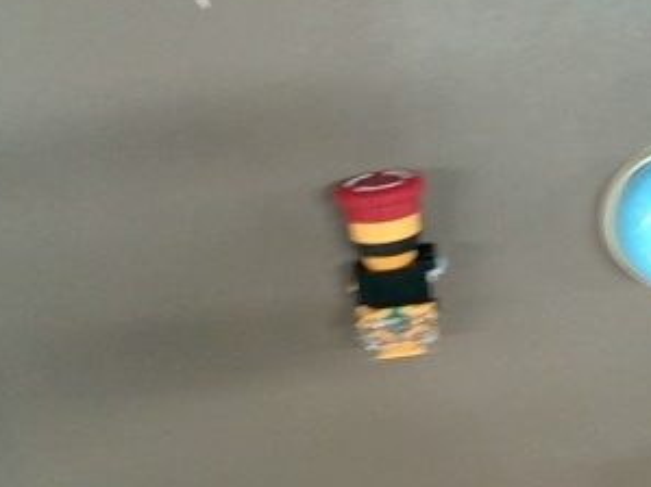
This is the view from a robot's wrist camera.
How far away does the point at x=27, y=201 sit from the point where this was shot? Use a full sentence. Relative to the camera, the point at x=27, y=201 sits at a depth of 15.4 inches.
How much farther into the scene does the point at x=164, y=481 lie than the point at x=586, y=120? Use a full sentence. The front-to-back separation from the point at x=586, y=120 back to the point at x=164, y=481 is 2.3 inches.
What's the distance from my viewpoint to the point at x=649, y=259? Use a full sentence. The camera is separated from the point at x=649, y=259 by 13.6 inches.
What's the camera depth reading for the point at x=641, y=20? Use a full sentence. The range from the camera to the point at x=641, y=20 is 13.8 inches.
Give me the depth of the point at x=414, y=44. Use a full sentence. The point at x=414, y=44 sits 14.2 inches from the camera.
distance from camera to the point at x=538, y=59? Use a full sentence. The depth of the point at x=538, y=59 is 14.1 inches.
